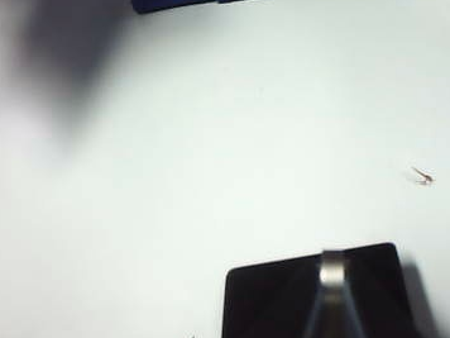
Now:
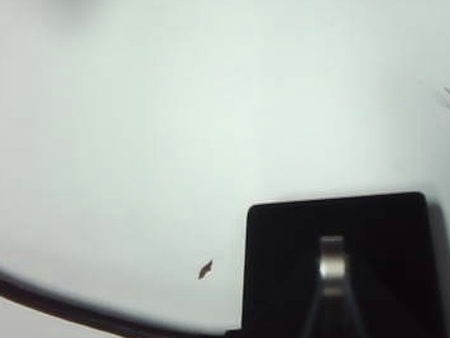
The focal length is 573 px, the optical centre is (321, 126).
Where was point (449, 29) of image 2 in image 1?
[413, 122]
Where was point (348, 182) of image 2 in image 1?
hidden
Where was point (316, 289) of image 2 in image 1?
on the gripper
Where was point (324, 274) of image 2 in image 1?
on the gripper
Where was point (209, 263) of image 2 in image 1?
out of view
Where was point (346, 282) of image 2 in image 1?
on the gripper
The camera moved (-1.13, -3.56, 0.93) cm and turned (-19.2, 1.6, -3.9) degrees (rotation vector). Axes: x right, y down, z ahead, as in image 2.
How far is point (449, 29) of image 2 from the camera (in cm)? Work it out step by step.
In image 1: (413, 122)
Lens distortion: small
Corrected for the turn = (413, 122) rotated by (19.2, -1.6, 3.9) degrees = (408, -71)
Disparity in y = -71 - 29 = -100 px
Pixels from centre = -71 - 126 = -197 px
Depth = (focal length × move down - pixels from centre × move ahead) / disparity = (573 × (-3.56) - (-197) × 0.93) / (-100) = (-2039.88 - (-183.21)) / (-100) = -1856.67 / (-100) = 18.6 cm
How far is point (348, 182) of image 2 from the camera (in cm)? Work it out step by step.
In image 1: hidden, so can't triangulate
Depth ≈ 16.1 cm
